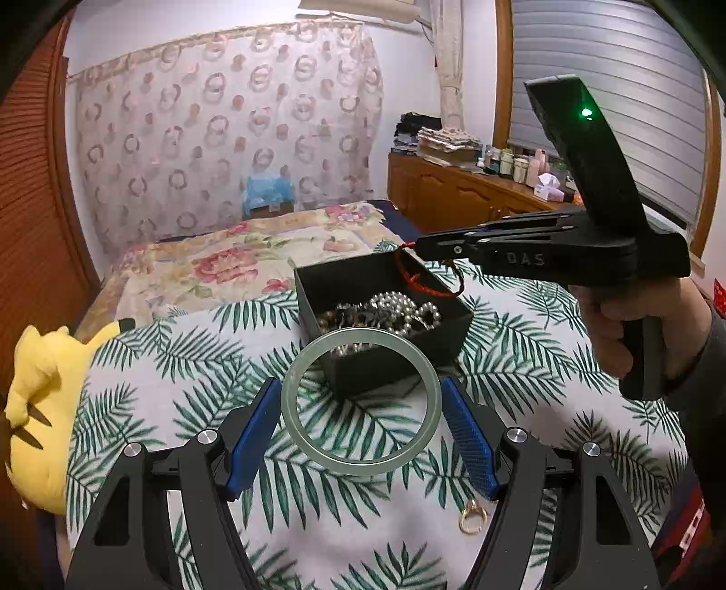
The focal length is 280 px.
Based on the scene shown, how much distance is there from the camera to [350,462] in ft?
0.345

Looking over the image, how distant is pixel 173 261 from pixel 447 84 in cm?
211.7

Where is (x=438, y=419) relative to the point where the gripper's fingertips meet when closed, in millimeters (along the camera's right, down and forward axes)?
(34, 15, -14)

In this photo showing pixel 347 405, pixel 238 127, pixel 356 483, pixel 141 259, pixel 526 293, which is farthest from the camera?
pixel 238 127

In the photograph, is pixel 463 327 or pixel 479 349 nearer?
pixel 463 327

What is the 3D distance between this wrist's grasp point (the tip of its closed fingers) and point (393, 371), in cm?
9.9

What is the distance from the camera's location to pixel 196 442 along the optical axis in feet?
0.215

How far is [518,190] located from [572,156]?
4.632ft

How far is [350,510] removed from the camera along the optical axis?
15.1 centimetres

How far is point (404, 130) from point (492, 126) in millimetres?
680

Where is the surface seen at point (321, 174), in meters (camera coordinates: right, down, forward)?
(-0.308, -1.004, 1.904)

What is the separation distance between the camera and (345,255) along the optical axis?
103.0 centimetres

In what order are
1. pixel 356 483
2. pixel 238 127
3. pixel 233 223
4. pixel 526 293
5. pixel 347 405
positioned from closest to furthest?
pixel 356 483 < pixel 347 405 < pixel 526 293 < pixel 238 127 < pixel 233 223

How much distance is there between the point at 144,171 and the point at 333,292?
1974mm

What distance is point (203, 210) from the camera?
1666mm

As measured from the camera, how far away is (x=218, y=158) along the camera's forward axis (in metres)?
1.519

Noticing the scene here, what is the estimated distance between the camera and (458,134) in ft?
4.997

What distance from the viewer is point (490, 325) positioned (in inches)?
11.87

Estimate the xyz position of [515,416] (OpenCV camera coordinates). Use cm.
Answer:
(13.5, 9.5, 20.7)

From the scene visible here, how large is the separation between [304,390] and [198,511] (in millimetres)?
188

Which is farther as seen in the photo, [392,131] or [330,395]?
[392,131]

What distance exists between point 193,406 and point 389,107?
2325 mm

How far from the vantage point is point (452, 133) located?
1532 mm

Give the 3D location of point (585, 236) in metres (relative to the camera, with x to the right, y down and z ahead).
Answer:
(0.105, -0.034, 0.097)

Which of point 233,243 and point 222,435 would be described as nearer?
point 222,435

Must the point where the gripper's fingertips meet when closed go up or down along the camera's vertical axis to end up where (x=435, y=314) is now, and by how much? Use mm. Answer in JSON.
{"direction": "up", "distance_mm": 29}

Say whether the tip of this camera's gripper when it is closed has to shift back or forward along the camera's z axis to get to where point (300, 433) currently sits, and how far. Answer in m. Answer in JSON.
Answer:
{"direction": "back", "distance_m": 0.021}
